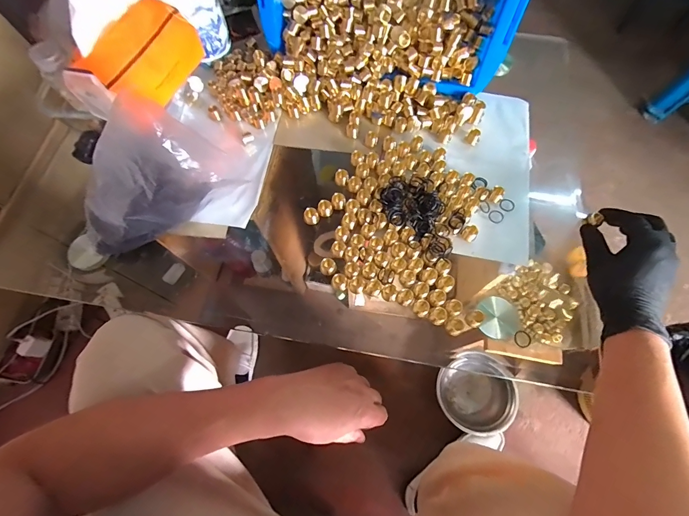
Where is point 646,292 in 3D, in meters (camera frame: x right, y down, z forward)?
(0.327, 0.038, 0.350)

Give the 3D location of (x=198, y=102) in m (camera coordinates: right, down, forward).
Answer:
(-0.238, -0.254, 0.526)

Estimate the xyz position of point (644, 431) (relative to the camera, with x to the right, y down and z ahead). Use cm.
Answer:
(26.8, 15.5, 28.9)

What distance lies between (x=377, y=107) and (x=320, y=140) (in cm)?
10.2

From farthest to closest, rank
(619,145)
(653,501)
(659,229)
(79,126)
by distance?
(619,145)
(79,126)
(659,229)
(653,501)

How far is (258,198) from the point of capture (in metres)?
0.468

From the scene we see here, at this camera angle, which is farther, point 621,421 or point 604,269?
point 604,269

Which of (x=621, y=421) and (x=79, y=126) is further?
(x=79, y=126)

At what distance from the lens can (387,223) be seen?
434 mm

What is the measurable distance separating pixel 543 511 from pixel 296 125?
582 millimetres

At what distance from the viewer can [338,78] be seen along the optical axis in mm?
505

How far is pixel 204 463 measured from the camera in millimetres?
410

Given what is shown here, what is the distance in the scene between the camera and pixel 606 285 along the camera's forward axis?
38.3 centimetres

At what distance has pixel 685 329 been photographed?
0.623 metres

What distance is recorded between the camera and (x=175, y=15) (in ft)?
1.364

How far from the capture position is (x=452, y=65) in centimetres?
48.7

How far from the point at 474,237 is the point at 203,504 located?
1.581ft

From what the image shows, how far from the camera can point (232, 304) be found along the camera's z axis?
36.67 inches

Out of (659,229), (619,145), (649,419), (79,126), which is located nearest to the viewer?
(649,419)

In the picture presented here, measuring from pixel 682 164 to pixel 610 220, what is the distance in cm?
104.8

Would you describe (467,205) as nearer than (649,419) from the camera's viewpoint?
No

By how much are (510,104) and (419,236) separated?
293 millimetres

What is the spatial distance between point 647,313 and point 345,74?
0.496 metres
